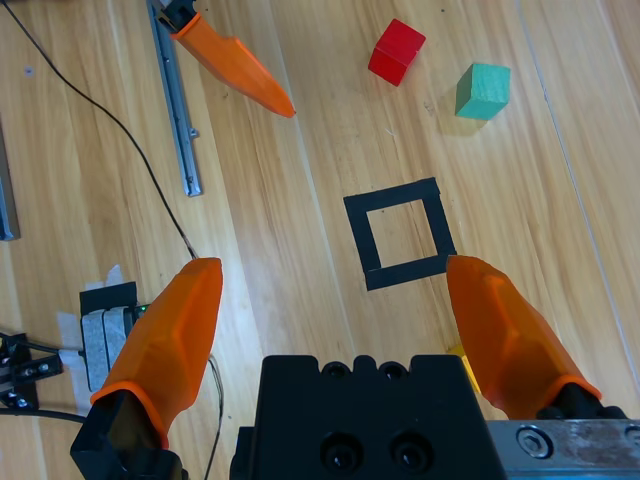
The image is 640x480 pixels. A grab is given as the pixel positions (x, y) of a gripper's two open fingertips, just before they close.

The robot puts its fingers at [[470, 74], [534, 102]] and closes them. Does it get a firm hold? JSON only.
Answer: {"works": false, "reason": "finger_hits_object"}

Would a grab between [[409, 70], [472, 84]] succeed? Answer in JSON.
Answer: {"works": false, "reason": "finger_hits_object"}

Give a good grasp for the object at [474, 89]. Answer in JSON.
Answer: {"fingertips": [[451, 77], [502, 116]]}

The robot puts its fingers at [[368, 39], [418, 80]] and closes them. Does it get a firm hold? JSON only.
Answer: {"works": true}

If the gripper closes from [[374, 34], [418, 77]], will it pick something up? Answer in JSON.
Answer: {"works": true}

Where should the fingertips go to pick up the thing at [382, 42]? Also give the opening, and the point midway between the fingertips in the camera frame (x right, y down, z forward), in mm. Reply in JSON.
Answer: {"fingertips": [[369, 44], [417, 74]], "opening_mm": 61, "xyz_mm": [81, -207, 427]}

